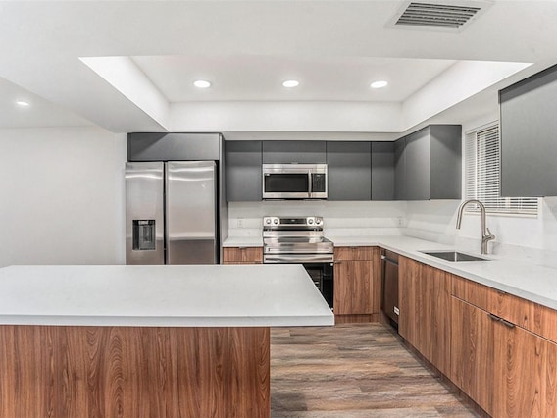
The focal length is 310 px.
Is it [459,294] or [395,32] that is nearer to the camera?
[395,32]

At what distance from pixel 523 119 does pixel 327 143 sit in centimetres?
196

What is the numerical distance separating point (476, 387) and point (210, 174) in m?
2.75

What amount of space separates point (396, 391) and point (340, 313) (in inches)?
48.2

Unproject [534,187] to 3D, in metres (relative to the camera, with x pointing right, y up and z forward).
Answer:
(1.55, 0.13, 1.92)

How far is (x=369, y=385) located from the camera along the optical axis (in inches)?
88.3

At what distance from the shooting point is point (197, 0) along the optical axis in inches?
46.5

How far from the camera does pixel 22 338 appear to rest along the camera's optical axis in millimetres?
1329

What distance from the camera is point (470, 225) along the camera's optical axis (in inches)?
118

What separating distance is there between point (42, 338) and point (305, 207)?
307 centimetres

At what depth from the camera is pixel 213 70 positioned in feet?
8.09

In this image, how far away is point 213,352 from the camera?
1341mm

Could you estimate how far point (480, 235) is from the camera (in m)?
2.86

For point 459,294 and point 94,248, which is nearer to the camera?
point 459,294

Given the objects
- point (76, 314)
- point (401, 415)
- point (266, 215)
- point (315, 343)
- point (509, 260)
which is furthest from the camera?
point (266, 215)

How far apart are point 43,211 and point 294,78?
3.91m

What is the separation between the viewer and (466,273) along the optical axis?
196 cm

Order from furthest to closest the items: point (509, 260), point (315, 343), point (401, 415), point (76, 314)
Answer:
point (315, 343) > point (509, 260) > point (401, 415) > point (76, 314)

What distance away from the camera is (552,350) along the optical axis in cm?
144

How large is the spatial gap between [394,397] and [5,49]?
3035 millimetres

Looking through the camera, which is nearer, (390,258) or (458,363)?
(458,363)

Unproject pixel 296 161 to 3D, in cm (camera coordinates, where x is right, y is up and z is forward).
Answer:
(21, 56, 363)

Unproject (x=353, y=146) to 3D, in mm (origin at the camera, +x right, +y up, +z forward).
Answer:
(895, 749, 3724)
